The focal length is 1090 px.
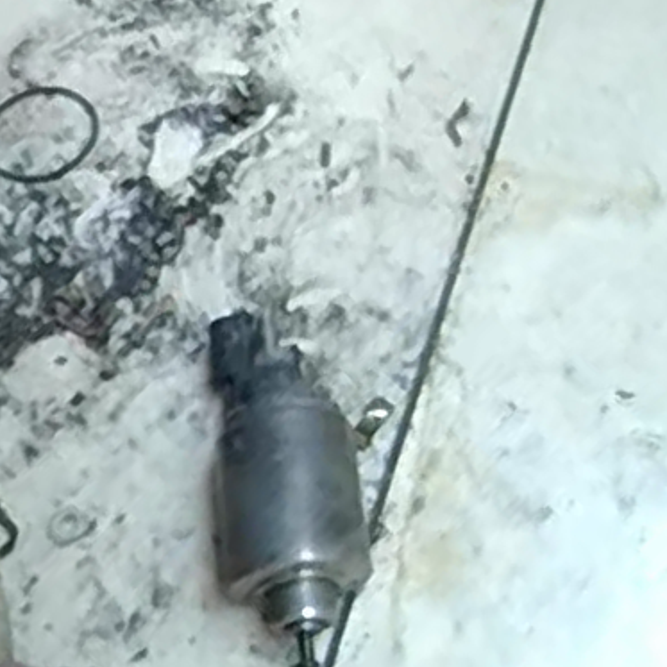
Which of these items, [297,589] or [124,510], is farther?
[124,510]

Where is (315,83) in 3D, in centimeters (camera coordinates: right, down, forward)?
(-0.9, -12.7, 54.4)

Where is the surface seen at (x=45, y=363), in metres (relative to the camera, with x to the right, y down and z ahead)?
(-0.124, 0.013, 0.475)

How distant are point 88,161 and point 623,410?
27.3 cm

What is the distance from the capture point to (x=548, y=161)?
0.521 meters

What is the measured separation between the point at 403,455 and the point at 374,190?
0.131 m

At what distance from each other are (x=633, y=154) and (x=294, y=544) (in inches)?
10.17

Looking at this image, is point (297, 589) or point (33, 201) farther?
point (33, 201)

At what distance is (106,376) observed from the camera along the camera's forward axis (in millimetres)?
471

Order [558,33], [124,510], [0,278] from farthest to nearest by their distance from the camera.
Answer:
[558,33] → [0,278] → [124,510]

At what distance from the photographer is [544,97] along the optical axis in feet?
1.790

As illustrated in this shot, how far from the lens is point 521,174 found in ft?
1.693

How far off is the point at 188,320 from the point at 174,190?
0.235 ft

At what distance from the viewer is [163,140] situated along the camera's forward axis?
530 mm

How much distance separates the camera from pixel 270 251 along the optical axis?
0.499 meters

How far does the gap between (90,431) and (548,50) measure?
0.301 m

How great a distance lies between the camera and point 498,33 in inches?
21.86

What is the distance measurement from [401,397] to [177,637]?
12.9 cm

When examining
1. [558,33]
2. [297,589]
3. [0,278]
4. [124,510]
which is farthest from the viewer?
[558,33]

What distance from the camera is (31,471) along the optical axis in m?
0.455

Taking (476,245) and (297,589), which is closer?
(297,589)

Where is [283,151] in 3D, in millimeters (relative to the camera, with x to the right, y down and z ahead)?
(-24, -89, 526)

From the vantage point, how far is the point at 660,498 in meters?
0.444
